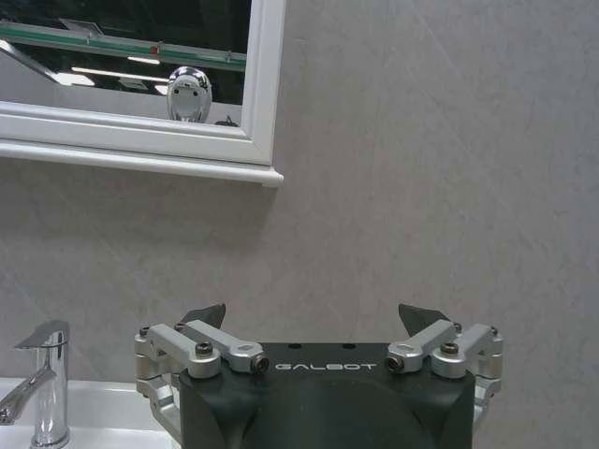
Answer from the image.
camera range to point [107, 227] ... 0.585 m.
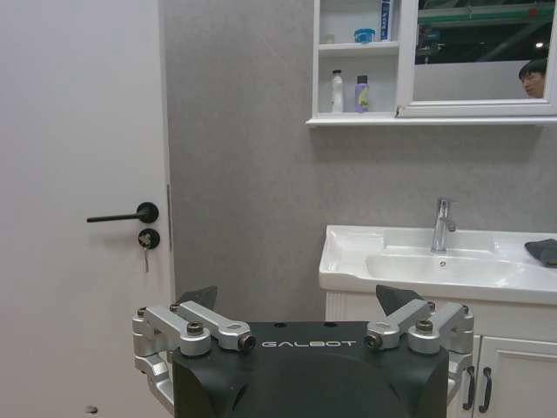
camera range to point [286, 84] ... 1.157 m.
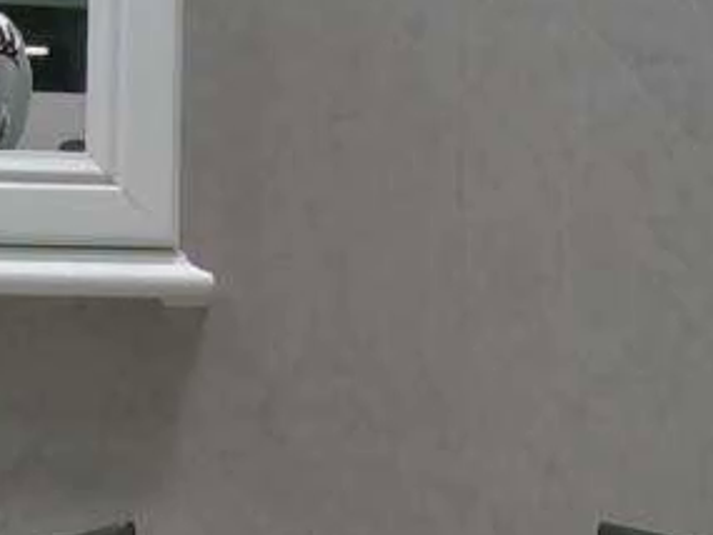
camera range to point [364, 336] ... 0.587 m.
